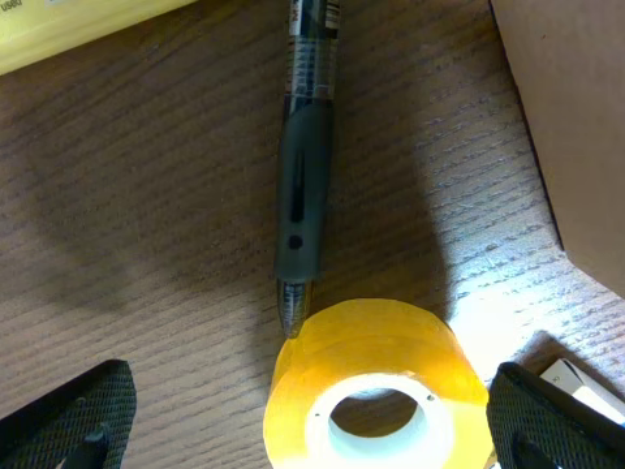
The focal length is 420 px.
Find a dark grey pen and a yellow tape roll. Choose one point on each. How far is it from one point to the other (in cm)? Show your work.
Dark grey pen: at (306, 150), depth: about 9.1 cm
Yellow tape roll: at (375, 344), depth: about 9.4 cm
Difference in the image plane: about 4.5 cm
Depth difference = 9.4 - 9.1 = 0.3 cm
Distance = sqrt(difference in the image plane^2 + depth difference^2) = sqrt(4.5^2 + 0.3^2) = 4.5 cm
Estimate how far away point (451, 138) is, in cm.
9.7
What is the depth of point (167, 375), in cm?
11.8
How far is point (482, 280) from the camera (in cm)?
10.7
